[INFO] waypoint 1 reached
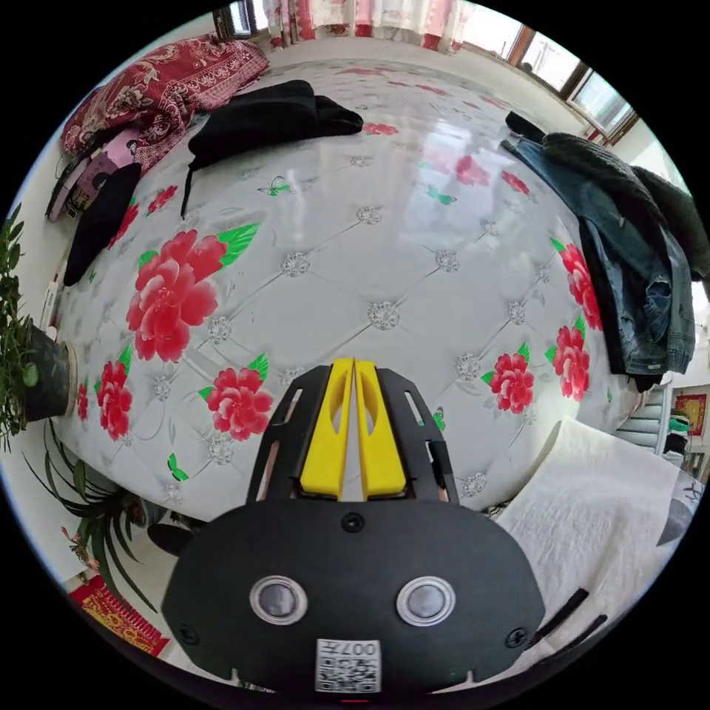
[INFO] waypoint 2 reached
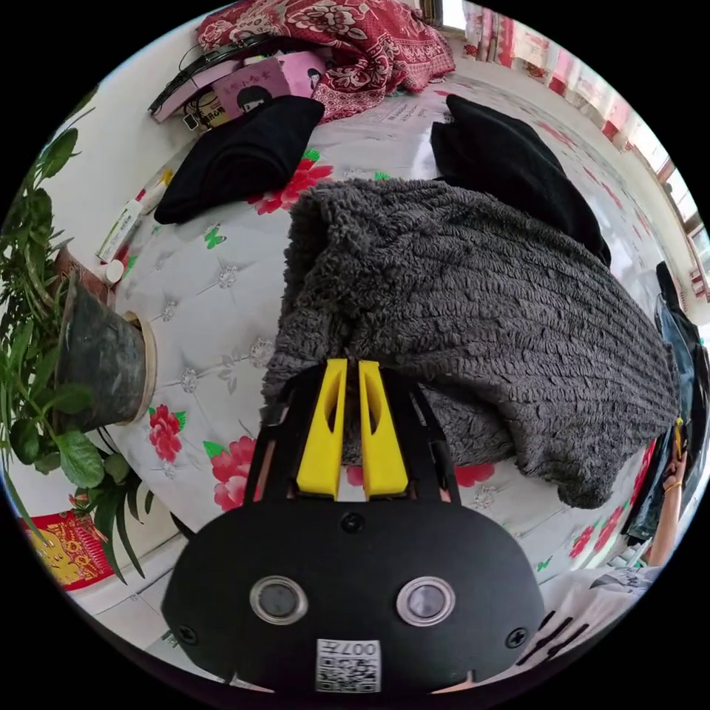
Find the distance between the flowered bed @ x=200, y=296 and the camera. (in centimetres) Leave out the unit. 22.3
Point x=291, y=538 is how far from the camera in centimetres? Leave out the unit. 4.1
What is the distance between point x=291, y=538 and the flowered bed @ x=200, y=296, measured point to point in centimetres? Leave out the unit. 29.6
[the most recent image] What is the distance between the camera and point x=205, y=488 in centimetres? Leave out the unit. 18.9
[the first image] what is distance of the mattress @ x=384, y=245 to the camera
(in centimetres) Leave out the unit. 22.7
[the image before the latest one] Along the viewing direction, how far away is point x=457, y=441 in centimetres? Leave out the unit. 20.3
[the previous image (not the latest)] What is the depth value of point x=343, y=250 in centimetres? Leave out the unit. 22.4
